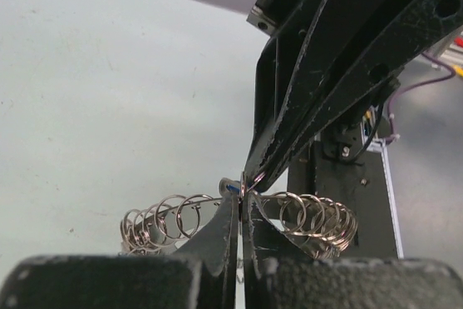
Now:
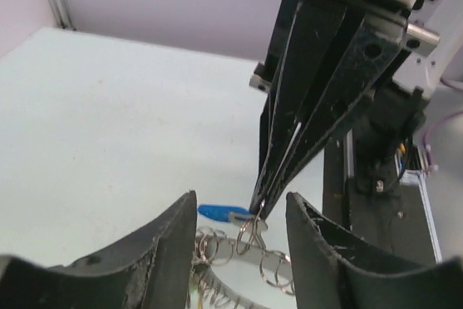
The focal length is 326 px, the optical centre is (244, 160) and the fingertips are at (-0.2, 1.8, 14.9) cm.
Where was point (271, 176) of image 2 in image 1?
[280, 146]
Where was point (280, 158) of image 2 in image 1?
[295, 125]
